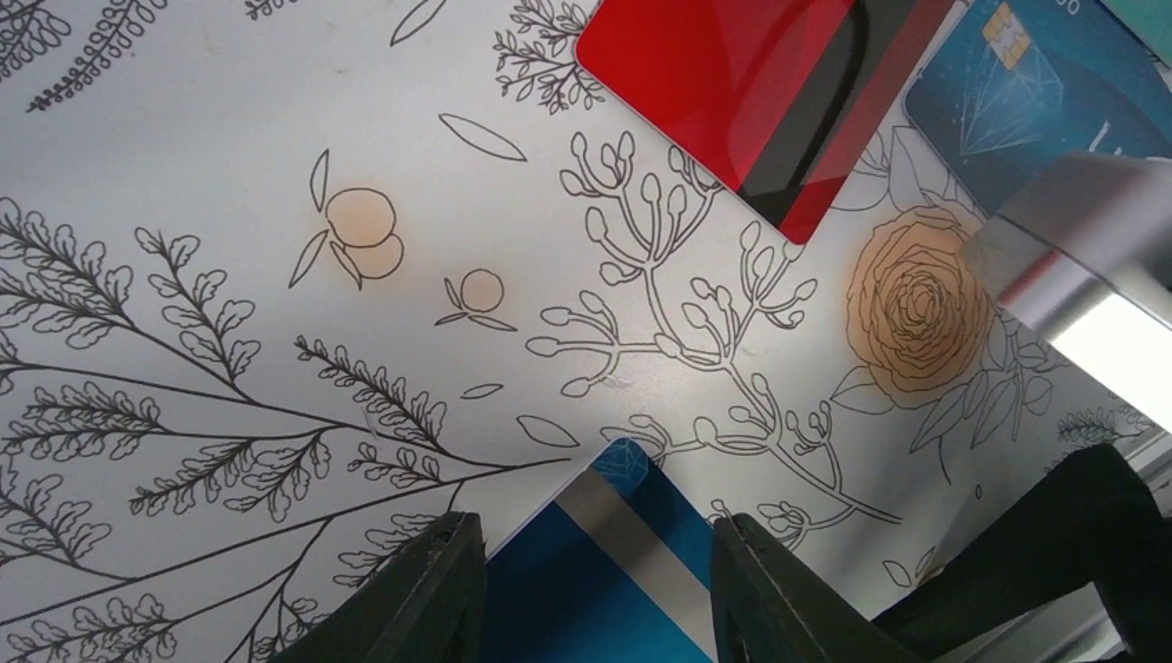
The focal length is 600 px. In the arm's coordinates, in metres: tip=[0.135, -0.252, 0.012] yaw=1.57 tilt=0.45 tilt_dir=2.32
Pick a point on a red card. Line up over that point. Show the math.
Red card: at (767, 79)
Spot straight below the gripper: (582, 521)
Error right in the image ≈ 0.035 m
Error up in the image ≈ 0.075 m
Image right, in the arm's axes = (cos(yaw), sin(yaw)) = (cos(1.57), sin(1.57)) = (0.001, 1.000)
Image up, in the arm's axes = (-sin(yaw), cos(yaw)) = (-1.000, 0.001)
Move = error right × image right + error up × image up = 0.035 × (0.001, 1.000) + 0.075 × (-1.000, 0.001) = (-0.075, 0.035) m
Goal = tip + move = (0.135, -0.252) + (-0.075, 0.035) = (0.060, -0.217) m
Distance to move = √((-0.075)² + 0.035²) = 0.083 m
Lined up before moving (within 0.02 m)? 0.083 ≥ 0.02, so no
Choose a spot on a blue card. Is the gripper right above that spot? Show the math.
Blue card: at (1040, 86)
Spot straight below the gripper: (582, 521)
Error right in the image ≈ 0.100 m
Error up in the image ≈ 0.079 m
Image right, in the arm's axes = (cos(yaw), sin(yaw)) = (cos(1.57), sin(1.57)) = (0.001, 1.000)
Image up, in the arm's axes = (-sin(yaw), cos(yaw)) = (-1.000, 0.001)
Move = error right × image right + error up × image up = 0.100 × (0.001, 1.000) + 0.079 × (-1.000, 0.001) = (-0.079, 0.100) m
Goal = tip + move = (0.135, -0.252) + (-0.079, 0.100) = (0.056, -0.152) m
Distance to move = √((-0.079)² + 0.100²) = 0.127 m
Lined up (within 0.02 m)? 0.127 ≥ 0.02, so no
